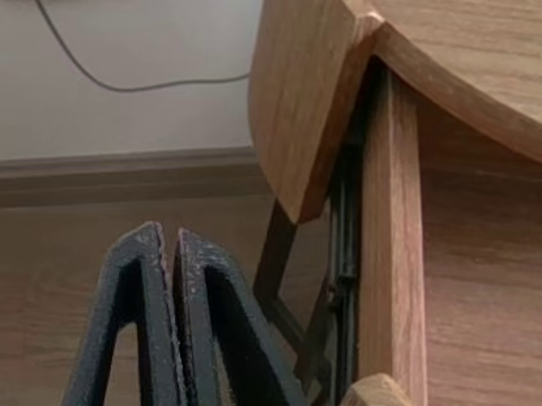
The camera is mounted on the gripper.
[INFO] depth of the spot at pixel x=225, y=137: 102 centimetres
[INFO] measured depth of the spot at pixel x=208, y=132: 101 centimetres
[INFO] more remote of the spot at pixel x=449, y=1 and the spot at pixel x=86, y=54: the spot at pixel x=86, y=54
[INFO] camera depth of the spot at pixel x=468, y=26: 43 centimetres
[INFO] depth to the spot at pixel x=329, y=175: 49 centimetres
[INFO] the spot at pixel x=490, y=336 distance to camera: 44 centimetres
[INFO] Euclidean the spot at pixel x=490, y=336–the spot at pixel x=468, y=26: 15 centimetres
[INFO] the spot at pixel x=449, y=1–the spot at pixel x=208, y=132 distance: 59 centimetres
